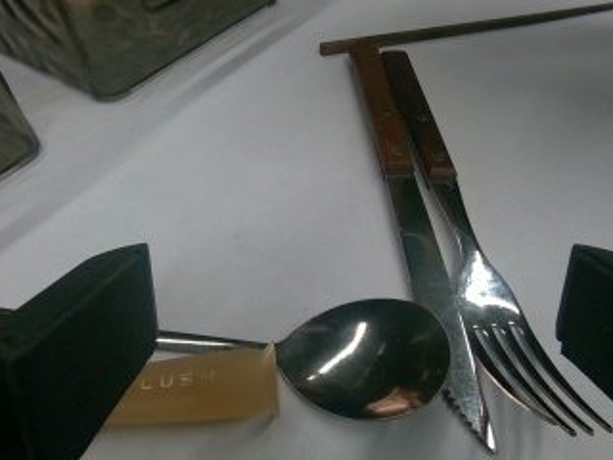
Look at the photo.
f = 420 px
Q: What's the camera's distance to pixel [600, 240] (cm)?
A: About 16.7cm
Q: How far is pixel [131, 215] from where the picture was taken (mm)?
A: About 164mm
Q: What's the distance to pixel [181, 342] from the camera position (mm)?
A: About 132mm
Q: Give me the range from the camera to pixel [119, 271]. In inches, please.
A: About 2.9in
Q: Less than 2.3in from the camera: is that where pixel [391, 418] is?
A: No
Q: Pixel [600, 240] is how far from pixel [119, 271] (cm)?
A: About 18.1cm
